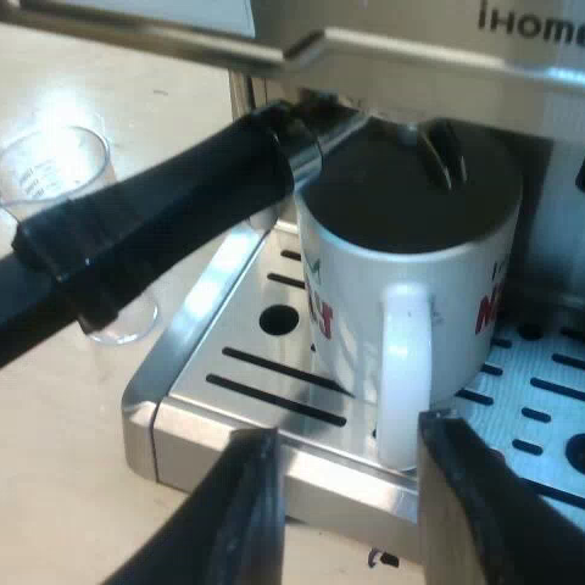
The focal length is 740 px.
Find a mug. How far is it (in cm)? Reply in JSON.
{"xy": [400, 322], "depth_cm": 24.1}
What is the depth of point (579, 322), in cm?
33.8
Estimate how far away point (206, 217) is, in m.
0.200
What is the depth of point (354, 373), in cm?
30.5
